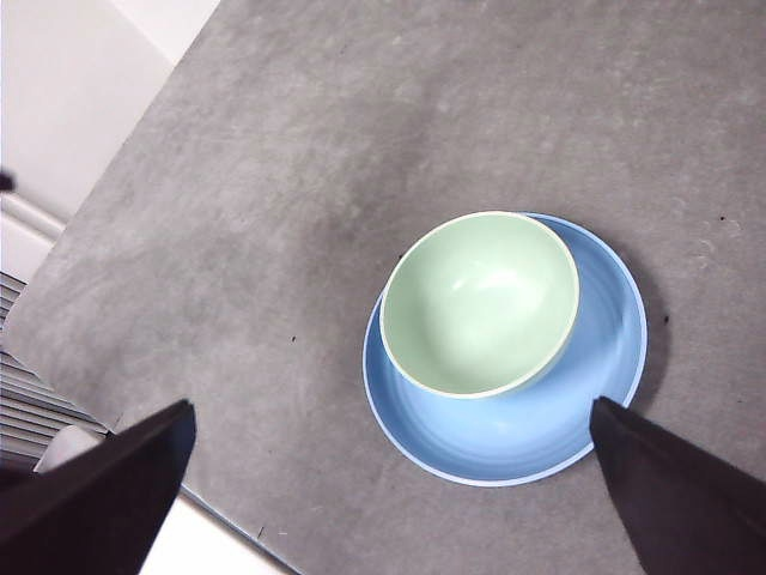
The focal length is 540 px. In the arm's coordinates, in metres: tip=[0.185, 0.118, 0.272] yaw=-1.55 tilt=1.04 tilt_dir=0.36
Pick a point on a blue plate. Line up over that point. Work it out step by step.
Blue plate: at (515, 421)
Spot straight below the gripper: (606, 555)
Error right in the picture ≈ -0.040 m
Error up in the picture ≈ 0.081 m
Picture right, in the arm's axes = (cos(yaw), sin(yaw)) = (cos(-1.55), sin(-1.55)) = (0.021, -1.000)
Picture up, in the arm's axes = (-sin(yaw), cos(yaw)) = (1.000, 0.021)
Move = error right × picture right + error up × picture up = -0.040 × (0.021, -1.000) + 0.081 × (1.000, 0.021) = (0.080, 0.042) m
Goal = tip + move = (0.185, 0.118) + (0.080, 0.042) = (0.265, 0.160) m
Length of the move = √(0.080² + 0.042²) = 0.090 m
Lined up before moving (within 0.02 m)? 0.090 ≥ 0.02, so no
